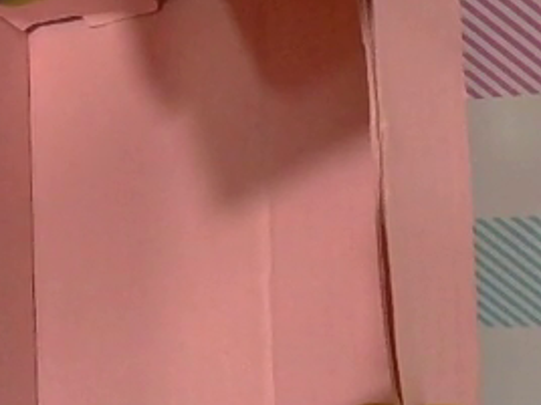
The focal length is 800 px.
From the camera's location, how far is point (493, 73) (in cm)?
51.0

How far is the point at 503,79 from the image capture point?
50.9cm

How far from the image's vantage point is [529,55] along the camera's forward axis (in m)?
0.497

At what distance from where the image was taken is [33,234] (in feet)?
0.607

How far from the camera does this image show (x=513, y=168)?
0.529 metres

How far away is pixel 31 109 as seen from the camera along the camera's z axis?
18.3cm

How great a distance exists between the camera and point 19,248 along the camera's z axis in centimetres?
18.1

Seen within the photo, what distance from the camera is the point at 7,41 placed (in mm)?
177
